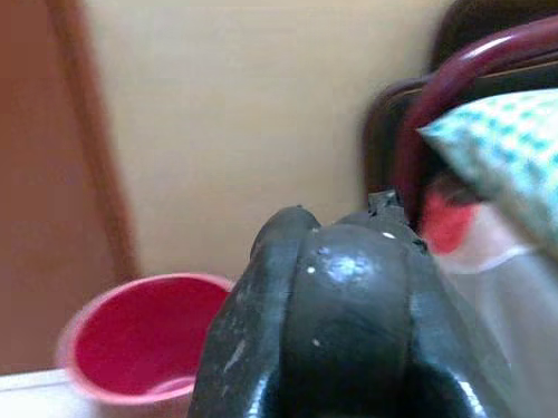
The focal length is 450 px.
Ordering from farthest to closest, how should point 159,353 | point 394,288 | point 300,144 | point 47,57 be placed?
point 159,353, point 300,144, point 47,57, point 394,288

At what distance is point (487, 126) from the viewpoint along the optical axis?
559 mm

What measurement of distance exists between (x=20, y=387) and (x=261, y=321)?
1159 mm

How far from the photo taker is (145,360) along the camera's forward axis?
91.3 cm

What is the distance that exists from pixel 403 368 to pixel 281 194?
0.805m

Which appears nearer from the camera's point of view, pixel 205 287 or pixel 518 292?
pixel 518 292

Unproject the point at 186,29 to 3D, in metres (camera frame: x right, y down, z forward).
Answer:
(-0.135, -0.268, 0.683)

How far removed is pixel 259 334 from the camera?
6.0cm

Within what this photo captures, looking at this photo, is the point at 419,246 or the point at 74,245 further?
the point at 74,245

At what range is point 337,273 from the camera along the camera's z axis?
60 millimetres

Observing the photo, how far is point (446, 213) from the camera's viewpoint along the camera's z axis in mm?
636

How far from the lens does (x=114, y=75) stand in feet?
2.326

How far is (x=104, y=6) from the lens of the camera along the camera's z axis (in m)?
0.655

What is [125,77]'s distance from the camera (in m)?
0.713

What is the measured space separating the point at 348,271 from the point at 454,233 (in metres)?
0.605

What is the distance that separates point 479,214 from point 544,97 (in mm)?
160

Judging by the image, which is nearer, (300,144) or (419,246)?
(419,246)

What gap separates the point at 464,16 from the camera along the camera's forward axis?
2.321ft

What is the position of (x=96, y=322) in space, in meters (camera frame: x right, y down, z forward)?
(-0.315, 0.197, 0.818)

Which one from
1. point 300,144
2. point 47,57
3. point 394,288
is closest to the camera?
point 394,288

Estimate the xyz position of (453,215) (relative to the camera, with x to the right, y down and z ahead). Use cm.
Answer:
(24.1, 0.9, 62.1)

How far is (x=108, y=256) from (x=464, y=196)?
2.118 feet
